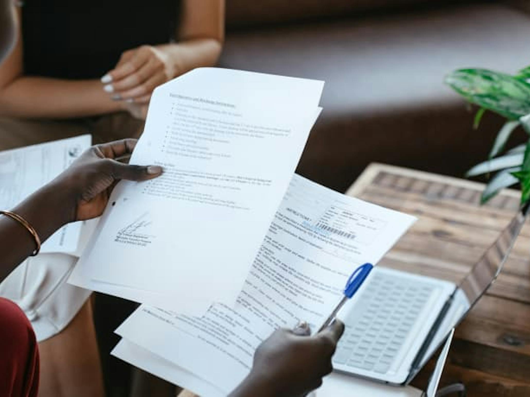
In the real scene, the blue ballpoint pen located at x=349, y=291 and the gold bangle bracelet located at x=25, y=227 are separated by 0.37 metres, point to point.
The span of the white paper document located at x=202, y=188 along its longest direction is 0.30 metres.
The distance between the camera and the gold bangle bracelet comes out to 1.57 metres.
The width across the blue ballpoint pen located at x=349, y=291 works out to 0.01 metres.
